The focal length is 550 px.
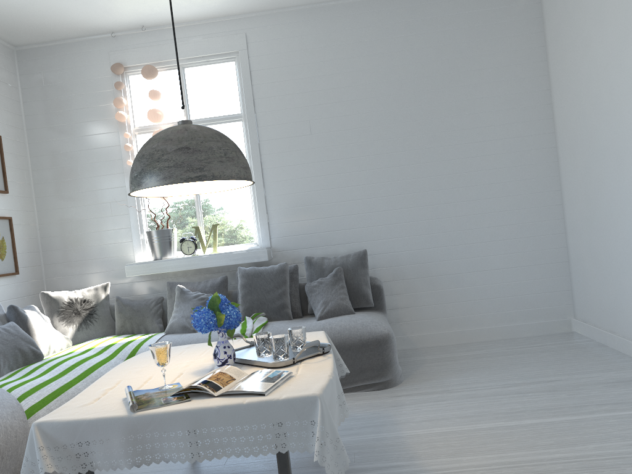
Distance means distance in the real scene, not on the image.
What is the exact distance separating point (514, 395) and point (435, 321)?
6.21 feet

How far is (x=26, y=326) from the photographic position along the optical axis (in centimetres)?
445

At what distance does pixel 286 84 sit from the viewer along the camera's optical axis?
5757 millimetres

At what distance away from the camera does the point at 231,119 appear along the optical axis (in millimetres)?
5849

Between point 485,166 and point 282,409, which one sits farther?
point 485,166

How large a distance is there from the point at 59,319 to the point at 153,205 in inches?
60.1

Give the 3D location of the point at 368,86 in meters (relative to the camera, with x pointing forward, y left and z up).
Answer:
(5.71, -0.55, 1.67)

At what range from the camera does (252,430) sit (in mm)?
2010

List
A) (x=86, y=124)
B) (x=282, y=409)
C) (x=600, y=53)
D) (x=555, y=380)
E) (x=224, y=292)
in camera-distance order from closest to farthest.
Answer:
(x=282, y=409) < (x=555, y=380) < (x=600, y=53) < (x=224, y=292) < (x=86, y=124)

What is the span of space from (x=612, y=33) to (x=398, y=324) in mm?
3239

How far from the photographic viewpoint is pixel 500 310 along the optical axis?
5698mm

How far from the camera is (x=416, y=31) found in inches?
223

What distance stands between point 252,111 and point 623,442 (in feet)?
14.5

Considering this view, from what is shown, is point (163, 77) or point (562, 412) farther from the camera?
point (163, 77)

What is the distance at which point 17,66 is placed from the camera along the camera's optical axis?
19.4 ft

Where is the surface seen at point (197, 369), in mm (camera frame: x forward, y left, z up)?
(2693, 582, -603)

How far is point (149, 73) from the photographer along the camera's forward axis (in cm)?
567

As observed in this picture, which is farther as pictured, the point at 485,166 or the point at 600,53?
the point at 485,166

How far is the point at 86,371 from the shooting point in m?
4.02

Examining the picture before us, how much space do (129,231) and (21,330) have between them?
5.94 ft

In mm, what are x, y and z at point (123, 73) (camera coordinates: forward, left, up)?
(5871, 2069, 1858)

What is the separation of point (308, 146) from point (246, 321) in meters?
1.99

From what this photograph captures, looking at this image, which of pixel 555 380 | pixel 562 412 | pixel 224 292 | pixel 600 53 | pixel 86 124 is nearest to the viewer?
pixel 562 412
